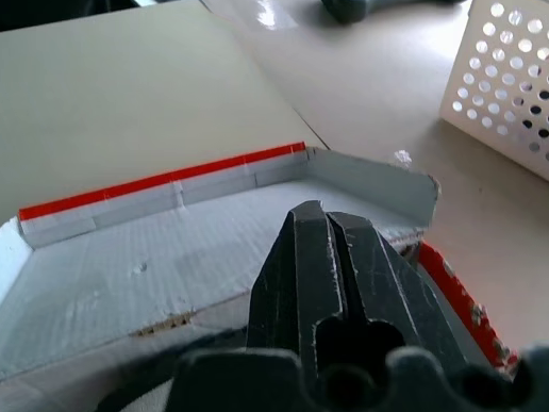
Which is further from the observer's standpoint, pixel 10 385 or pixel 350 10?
pixel 350 10

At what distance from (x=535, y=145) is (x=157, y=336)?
0.948ft

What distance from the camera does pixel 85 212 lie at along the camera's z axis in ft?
0.763

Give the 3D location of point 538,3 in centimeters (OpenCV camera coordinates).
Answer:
(16.8, -12.9, 25.5)

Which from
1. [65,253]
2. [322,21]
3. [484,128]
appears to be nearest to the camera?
[65,253]

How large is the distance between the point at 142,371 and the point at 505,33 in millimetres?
302

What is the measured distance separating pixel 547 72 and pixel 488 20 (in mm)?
54

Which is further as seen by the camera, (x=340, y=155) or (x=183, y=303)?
(x=340, y=155)

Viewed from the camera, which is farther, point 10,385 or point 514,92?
point 514,92

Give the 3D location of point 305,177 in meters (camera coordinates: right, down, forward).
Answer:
(0.020, -0.018, 0.269)

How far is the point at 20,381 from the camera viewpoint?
14.7 centimetres

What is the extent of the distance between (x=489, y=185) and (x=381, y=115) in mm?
108

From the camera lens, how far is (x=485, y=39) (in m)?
0.293

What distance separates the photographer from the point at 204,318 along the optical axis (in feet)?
0.534

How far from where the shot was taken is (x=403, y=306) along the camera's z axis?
2.52 inches

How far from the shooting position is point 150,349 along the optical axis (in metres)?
0.158

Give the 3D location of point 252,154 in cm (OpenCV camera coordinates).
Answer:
(-1.3, -3.1, 25.6)

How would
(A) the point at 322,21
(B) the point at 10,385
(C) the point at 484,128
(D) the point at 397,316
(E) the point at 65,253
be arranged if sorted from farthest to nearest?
(A) the point at 322,21 → (C) the point at 484,128 → (E) the point at 65,253 → (B) the point at 10,385 → (D) the point at 397,316

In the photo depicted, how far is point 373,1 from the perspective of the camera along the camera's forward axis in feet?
1.460

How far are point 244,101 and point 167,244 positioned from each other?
0.633 ft

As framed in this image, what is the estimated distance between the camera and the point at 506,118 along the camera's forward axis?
306 mm

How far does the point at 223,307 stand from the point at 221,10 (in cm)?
41.6

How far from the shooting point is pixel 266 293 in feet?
0.237
